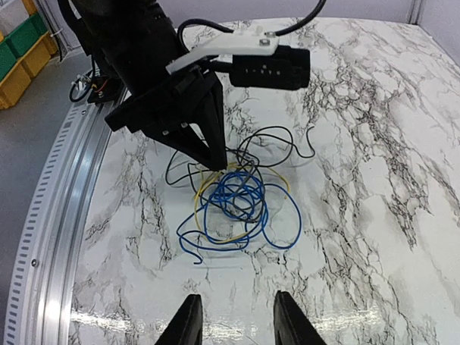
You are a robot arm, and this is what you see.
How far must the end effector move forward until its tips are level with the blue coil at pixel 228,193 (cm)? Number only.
19.3
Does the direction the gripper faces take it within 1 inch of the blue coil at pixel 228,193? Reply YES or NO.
NO
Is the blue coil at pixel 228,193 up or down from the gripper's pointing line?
down
